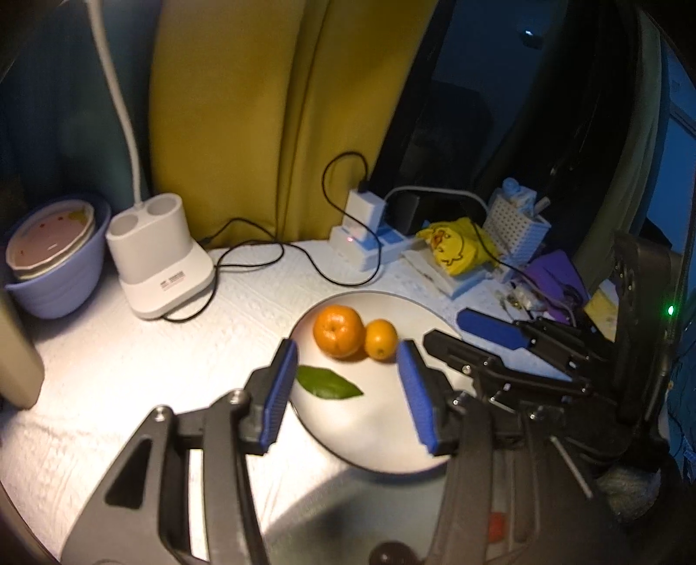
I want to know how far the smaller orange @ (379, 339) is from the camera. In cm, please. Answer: Estimated at 22.1 centimeters.
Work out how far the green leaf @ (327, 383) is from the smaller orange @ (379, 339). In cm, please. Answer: approx 5.7 centimeters
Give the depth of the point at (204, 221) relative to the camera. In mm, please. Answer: The depth is 281 millimeters.
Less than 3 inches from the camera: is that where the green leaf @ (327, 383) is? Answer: No.
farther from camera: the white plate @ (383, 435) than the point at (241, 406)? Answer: Yes.
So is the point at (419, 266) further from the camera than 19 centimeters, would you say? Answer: Yes.
